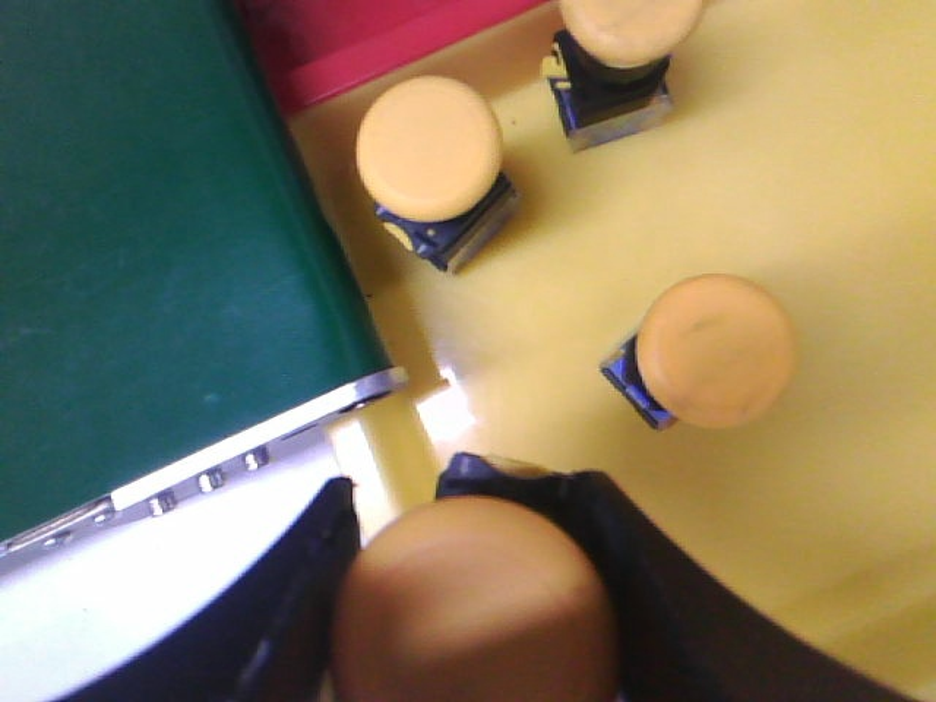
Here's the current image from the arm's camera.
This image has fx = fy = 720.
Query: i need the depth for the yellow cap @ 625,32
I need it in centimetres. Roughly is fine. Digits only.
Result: 19
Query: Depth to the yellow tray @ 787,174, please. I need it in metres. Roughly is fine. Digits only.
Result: 0.26
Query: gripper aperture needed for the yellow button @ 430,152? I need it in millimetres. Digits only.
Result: 38
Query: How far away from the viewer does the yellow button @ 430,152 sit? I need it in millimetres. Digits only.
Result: 186
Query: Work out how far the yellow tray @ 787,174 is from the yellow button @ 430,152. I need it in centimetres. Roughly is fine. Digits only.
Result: 14
